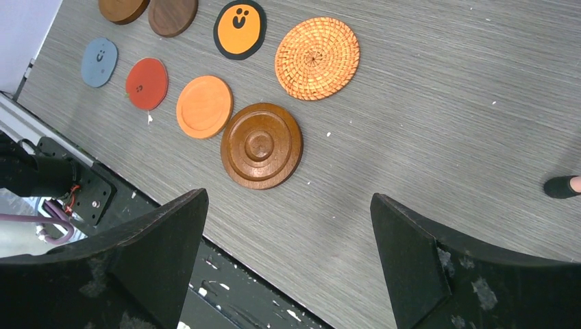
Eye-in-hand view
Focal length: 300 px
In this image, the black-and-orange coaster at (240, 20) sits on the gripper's left.
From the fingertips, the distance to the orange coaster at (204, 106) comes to 302 millimetres.
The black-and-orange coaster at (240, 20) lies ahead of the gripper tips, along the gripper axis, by 335 millimetres.
